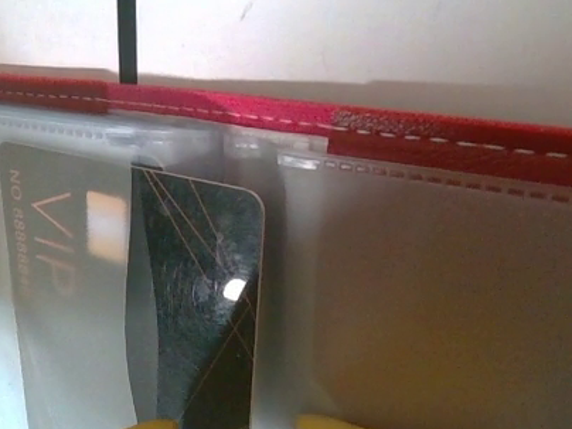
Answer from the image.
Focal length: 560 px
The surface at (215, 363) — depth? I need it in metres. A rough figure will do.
0.09

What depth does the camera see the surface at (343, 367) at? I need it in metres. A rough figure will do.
0.08

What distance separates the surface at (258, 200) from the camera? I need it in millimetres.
76

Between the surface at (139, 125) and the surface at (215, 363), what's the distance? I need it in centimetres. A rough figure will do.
4

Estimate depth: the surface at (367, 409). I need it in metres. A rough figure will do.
0.08

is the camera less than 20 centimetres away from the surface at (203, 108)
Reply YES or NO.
YES

